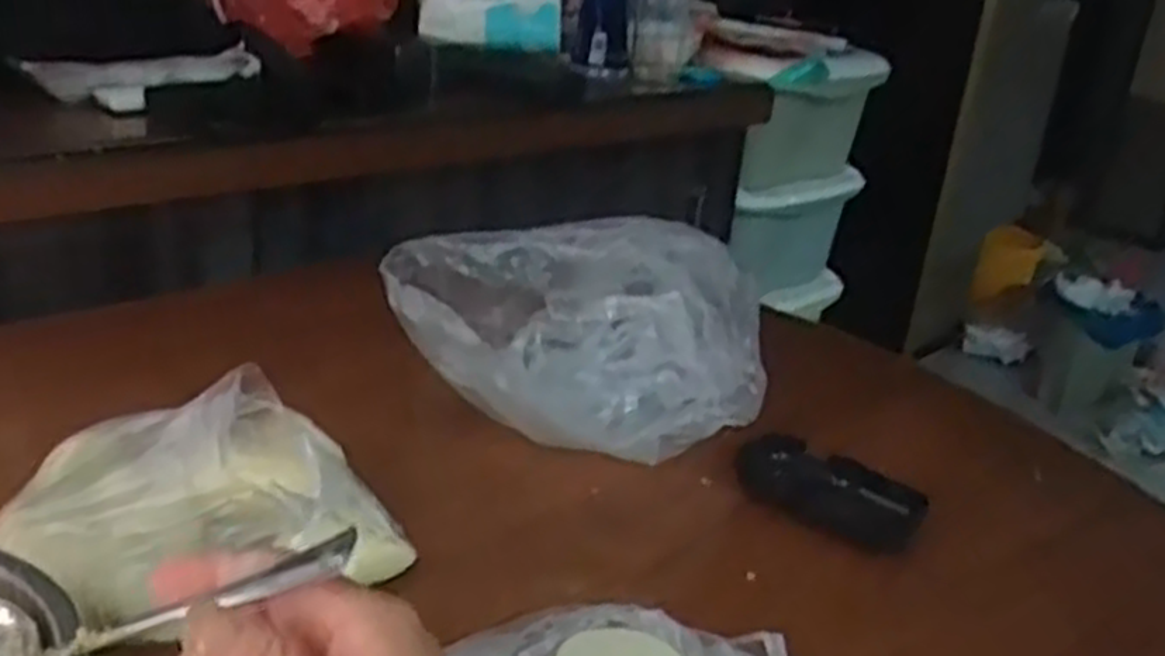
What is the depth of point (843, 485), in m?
0.61
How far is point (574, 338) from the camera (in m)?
0.60
